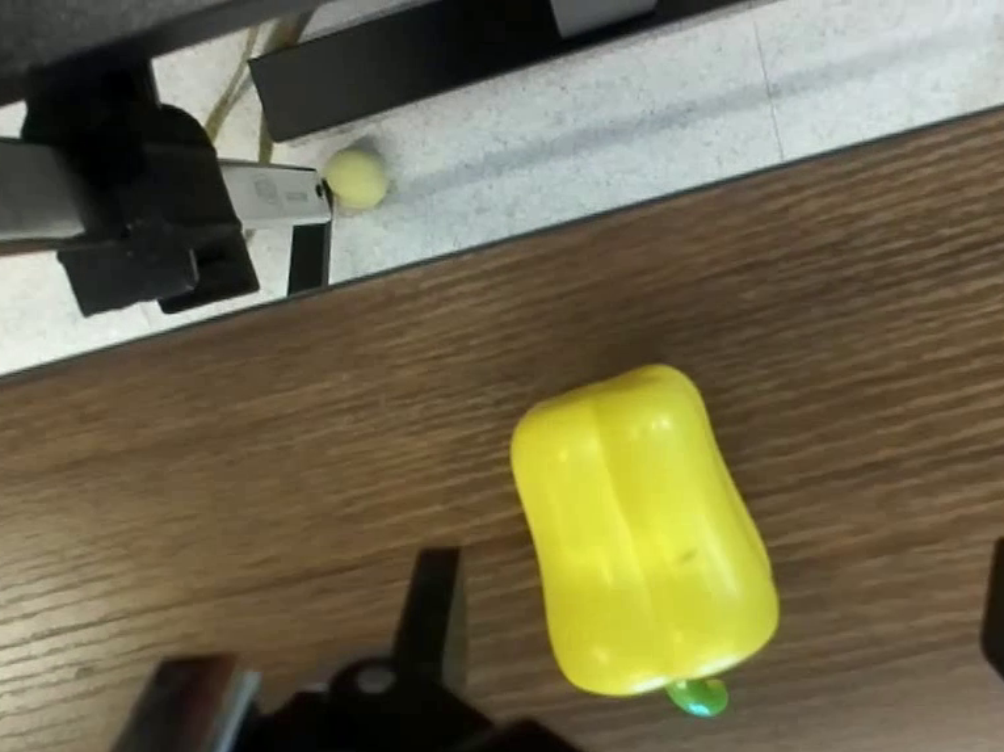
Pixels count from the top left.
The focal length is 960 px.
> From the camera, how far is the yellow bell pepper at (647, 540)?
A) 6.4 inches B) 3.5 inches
A) 6.4 inches
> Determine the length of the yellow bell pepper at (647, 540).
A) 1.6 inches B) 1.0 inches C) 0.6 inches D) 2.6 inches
D) 2.6 inches
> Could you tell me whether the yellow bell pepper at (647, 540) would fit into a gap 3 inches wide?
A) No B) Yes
B) Yes
